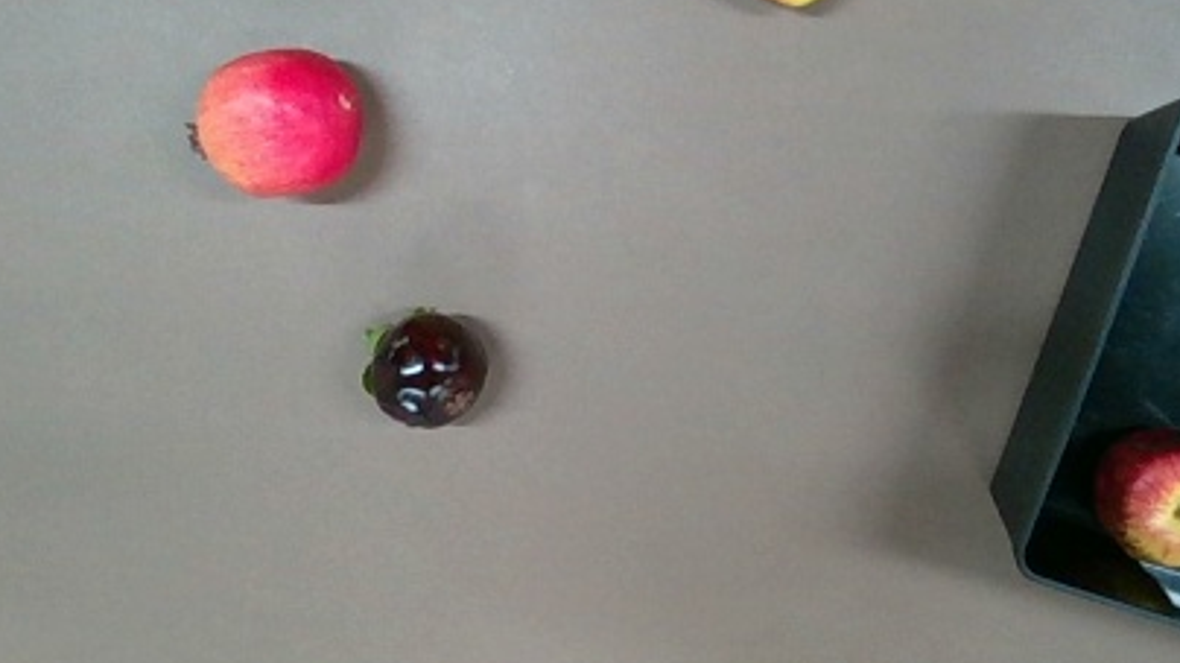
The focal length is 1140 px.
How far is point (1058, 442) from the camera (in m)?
0.525
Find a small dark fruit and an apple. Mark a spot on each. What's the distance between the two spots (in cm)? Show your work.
Small dark fruit: pixel (427, 369), depth ≈ 57.8 cm
Apple: pixel (1166, 486), depth ≈ 55.6 cm
Offset across the image ≈ 37.3 cm
Depth offset = 57.8 − 55.6 = 2.2 cm
Straight-line distance = √(offset across the image² + depth offset²) = √(37.3² + 2.2²) = 37.4 cm
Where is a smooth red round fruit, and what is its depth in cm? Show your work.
Location: (278, 127)
Edge pixels: (194, 122), (363, 122)
Size in the image = 363 − 194 = 169 px
Physical size ≈ 8.0 cm
Distance from the camera = focal length × physical size / size in the image = 1140 × 8.0 / 169 = 54.0 cm
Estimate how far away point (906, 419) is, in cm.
62.5
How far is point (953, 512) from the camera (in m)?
0.632
